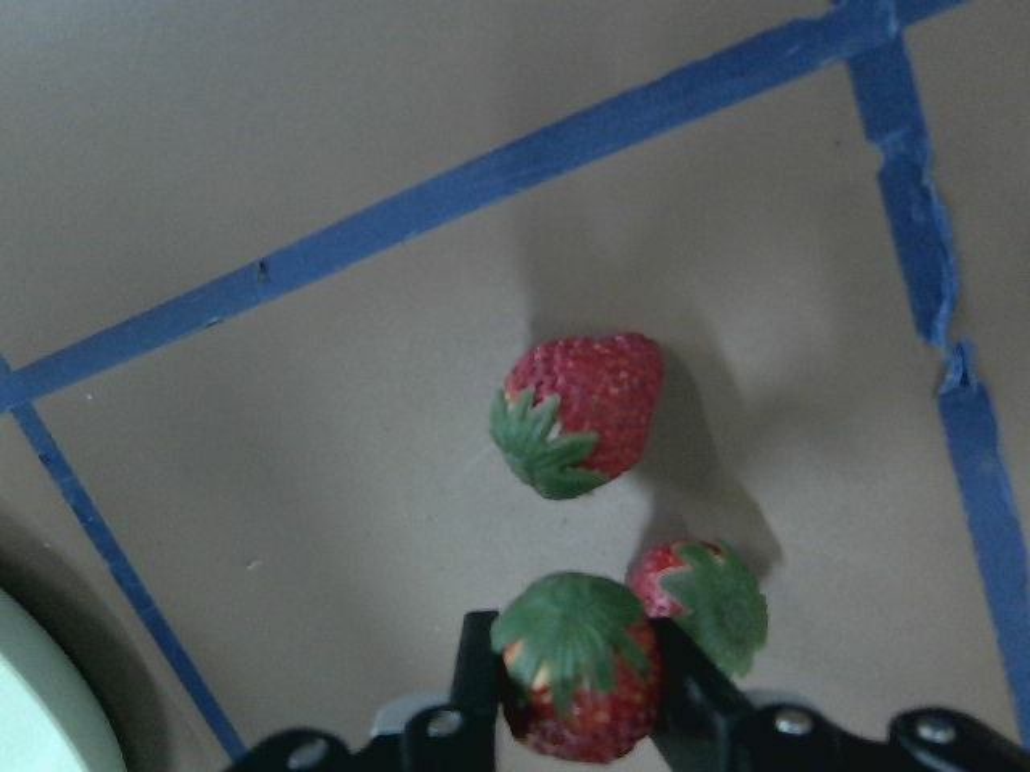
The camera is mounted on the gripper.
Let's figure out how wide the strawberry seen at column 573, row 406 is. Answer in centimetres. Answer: About 3.4 cm
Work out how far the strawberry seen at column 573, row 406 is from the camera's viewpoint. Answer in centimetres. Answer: About 15.0 cm
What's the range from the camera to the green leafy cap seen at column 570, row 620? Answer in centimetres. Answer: About 13.8 cm
